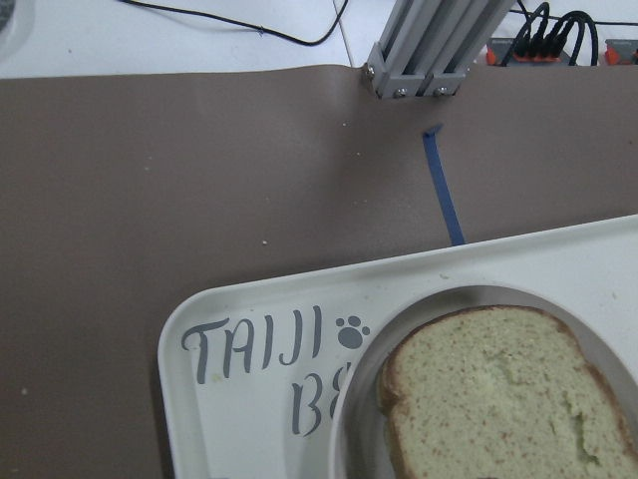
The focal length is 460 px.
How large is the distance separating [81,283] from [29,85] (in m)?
0.136

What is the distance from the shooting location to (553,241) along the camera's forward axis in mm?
328

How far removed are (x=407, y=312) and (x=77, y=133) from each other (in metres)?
0.227

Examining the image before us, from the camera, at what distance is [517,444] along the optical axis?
21.1 centimetres

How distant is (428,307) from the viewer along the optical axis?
0.273 m

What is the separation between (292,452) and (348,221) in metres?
0.142

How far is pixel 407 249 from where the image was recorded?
30.5cm

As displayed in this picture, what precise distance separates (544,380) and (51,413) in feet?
0.795

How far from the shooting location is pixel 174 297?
26.2cm

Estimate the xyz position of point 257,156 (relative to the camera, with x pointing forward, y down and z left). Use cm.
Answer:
(30.6, -5.7, 4.1)

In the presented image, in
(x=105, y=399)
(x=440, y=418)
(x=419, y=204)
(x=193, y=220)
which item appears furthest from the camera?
(x=419, y=204)

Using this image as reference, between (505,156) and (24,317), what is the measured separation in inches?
13.11

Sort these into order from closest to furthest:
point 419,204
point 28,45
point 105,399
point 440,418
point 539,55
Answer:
point 440,418 < point 105,399 < point 419,204 < point 28,45 < point 539,55

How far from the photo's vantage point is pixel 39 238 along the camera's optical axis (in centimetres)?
25.8

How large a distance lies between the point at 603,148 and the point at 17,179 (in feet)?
1.391

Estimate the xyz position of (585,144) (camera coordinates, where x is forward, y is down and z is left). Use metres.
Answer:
(0.375, -0.079, -0.216)

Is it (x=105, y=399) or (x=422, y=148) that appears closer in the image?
(x=105, y=399)

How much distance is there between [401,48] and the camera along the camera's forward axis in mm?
312

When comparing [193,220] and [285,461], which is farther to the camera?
[193,220]

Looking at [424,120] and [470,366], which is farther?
[424,120]

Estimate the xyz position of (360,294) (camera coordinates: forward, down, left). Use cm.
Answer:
(28.5, 3.2, -2.5)

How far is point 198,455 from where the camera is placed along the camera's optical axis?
23.4 centimetres

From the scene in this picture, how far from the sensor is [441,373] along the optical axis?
0.222 m
